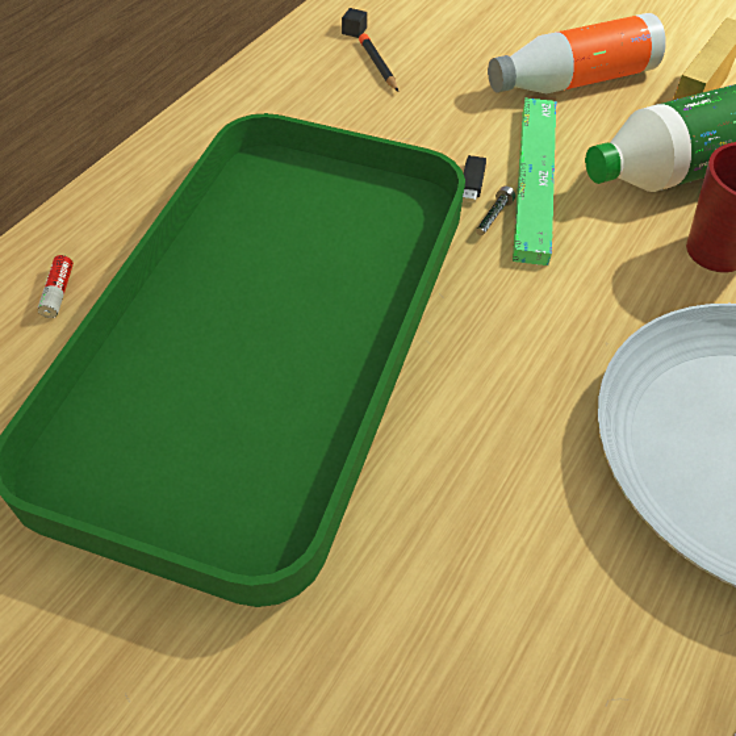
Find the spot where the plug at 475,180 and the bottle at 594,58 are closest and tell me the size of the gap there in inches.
~3 inches.

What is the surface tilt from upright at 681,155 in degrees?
~27°.

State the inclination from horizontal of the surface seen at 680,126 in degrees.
~24°.

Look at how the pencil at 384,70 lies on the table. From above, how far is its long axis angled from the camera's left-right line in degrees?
~70°.

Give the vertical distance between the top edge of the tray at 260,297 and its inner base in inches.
~1 inch.

